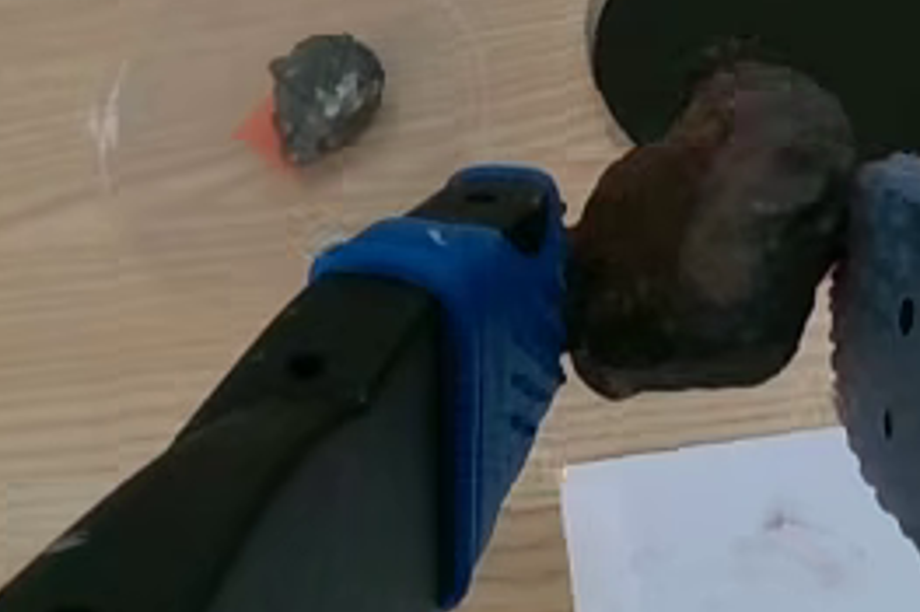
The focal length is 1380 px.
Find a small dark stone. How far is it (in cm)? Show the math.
Location: (711, 236)
Edges: (639, 388), (785, 70)
Size in pixels = √((785 - 639)² + (388 - 70)²) = 350 px
Actual size ≈ 3.8 cm
Depth = focal length · actual size / size in pixels = 1380 · 3.8 / 350 = 15.0 cm
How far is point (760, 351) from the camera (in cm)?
14.5
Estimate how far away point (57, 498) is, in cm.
28.5
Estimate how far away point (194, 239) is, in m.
0.31
